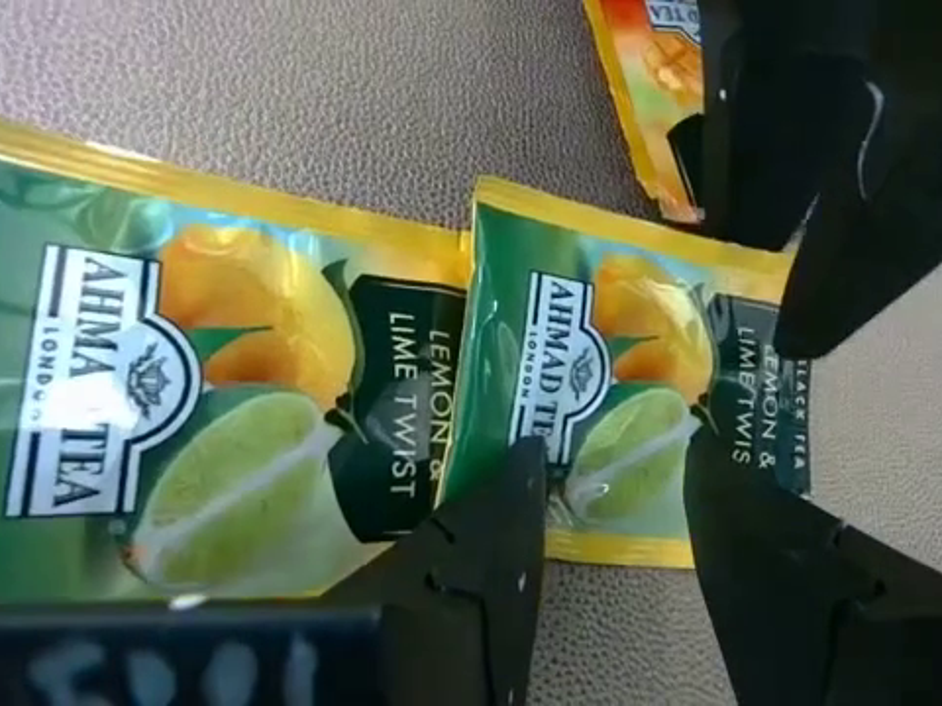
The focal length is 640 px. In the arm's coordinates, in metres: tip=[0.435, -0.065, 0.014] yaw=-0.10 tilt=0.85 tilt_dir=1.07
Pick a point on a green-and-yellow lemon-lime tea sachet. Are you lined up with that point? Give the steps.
Green-and-yellow lemon-lime tea sachet: pixel (615, 373)
Where the gripper would land if it went straight down: (619, 469)
Gap right in the image ≈ -0.003 m
Gap up in the image ≈ 0.015 m
Image right, in the arm's axes = (cos(yaw), sin(yaw)) = (cos(-0.10), sin(-0.10)) = (0.995, -0.100)
Image up, in the arm's axes = (-sin(yaw), cos(yaw)) = (0.100, 0.995)
Move = gap right · image right + gap up · image up = -0.003 · (0.995, -0.100) + 0.015 · (0.100, 0.995) = (-0.001, 0.015) m
Goal = tip + move = (0.435, -0.065) + (-0.001, 0.015) = (0.434, -0.050) m
Length of the move = √((-0.001)² + 0.015²) = 0.015 m
Lined up (within 0.02 m)? 0.015 < 0.02, so yes
